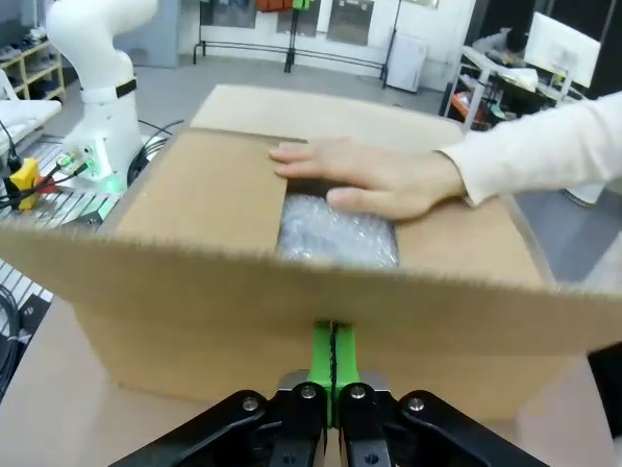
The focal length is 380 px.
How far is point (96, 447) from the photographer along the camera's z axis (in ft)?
0.73

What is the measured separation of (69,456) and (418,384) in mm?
268

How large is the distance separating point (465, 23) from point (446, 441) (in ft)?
14.00

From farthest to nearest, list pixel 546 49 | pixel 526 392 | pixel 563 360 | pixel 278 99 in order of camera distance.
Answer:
pixel 546 49 > pixel 278 99 > pixel 526 392 > pixel 563 360

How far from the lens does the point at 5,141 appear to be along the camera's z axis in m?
0.68

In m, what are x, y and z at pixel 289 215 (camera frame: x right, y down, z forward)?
(-0.018, -0.015, 0.303)

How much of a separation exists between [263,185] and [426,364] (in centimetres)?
20.5

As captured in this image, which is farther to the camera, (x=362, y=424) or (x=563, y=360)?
(x=563, y=360)

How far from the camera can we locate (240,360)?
218 millimetres

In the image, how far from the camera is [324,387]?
0.354 ft

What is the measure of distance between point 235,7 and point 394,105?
195.1cm

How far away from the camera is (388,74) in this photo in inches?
138.98

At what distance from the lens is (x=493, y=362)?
20.8cm

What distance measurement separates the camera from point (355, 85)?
348.9 cm

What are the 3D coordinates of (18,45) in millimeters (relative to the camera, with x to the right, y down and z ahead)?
(-2327, -1515, 2064)

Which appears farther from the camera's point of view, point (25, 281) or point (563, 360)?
point (25, 281)

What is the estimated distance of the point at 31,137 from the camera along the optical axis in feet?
2.58

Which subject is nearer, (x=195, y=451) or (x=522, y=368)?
(x=195, y=451)

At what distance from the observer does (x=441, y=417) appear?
89mm

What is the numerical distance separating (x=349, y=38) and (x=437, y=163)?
3.81 m

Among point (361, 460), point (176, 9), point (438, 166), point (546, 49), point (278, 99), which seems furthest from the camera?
point (176, 9)

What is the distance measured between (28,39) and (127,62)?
9.416 ft

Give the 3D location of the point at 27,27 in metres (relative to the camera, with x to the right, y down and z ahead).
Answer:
(-2.500, -1.838, 2.276)
